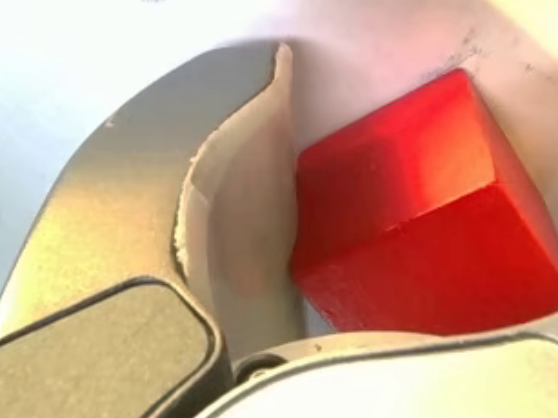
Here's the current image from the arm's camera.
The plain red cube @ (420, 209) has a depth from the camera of 0.118 m.
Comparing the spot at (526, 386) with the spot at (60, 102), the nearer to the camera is the spot at (526, 386).
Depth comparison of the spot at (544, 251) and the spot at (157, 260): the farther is the spot at (544, 251).
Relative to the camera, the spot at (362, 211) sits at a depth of 0.125 m.
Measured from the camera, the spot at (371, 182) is 0.128 m away.
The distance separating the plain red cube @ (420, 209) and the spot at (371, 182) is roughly 0.013 m.
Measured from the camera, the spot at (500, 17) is 0.132 m away.
